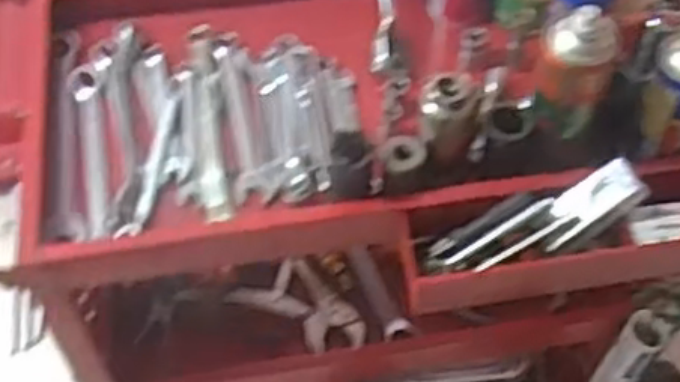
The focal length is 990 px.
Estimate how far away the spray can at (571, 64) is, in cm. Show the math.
Edge pixels: (594, 5), (556, 137)
True size ≈ 12.1 cm
Size in pixels = √((594 − 556)² + (137 − 5)²) = 137 px
Distance from the camera = focal length × true size / size in pixels = 990 × 12.1 / 137 = 87.4 cm
